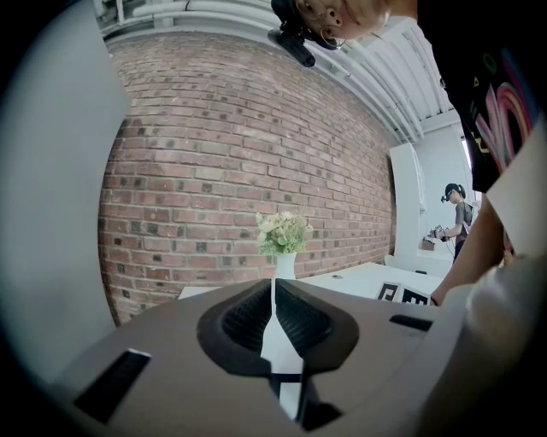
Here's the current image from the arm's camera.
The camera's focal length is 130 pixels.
farther from camera (the spot at pixel <375, 187> vs the brick wall at <230, 154>): The spot at pixel <375, 187>
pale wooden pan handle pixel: Not in frame
